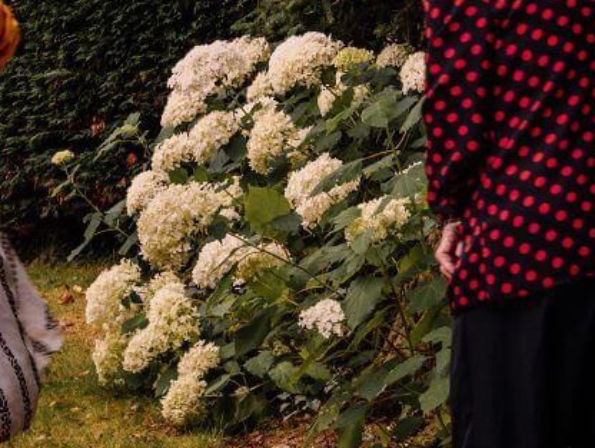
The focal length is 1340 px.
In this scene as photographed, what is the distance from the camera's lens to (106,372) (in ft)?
18.7

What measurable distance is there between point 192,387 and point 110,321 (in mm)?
783

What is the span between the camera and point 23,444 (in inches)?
206

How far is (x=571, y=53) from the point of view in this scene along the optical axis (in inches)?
95.8

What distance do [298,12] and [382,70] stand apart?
55.2 inches

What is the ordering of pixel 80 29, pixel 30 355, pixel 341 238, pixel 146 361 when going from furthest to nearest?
pixel 80 29, pixel 146 361, pixel 341 238, pixel 30 355

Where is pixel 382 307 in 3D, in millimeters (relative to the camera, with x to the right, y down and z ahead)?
(262, 254, 4161)

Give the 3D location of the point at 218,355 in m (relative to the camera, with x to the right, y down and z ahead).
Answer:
(-0.30, 0.49, 5.08)

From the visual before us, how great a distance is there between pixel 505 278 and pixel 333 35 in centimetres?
369

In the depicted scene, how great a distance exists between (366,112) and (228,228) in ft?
2.49

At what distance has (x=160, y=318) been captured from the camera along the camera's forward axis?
517 centimetres

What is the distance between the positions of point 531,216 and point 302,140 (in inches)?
95.6

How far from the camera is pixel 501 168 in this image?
8.15 ft

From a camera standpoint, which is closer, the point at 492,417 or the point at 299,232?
the point at 492,417

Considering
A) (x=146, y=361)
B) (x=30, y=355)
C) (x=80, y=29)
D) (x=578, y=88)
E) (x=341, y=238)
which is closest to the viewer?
(x=578, y=88)

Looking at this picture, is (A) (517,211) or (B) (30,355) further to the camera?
(B) (30,355)

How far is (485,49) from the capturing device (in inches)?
96.6

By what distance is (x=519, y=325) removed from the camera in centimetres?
249

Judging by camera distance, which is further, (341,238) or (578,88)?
(341,238)

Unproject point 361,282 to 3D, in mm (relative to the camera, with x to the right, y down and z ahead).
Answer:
(181, 165, 3831)

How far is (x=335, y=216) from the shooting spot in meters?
4.01

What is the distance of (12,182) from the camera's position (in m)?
7.90

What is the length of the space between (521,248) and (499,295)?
10 cm
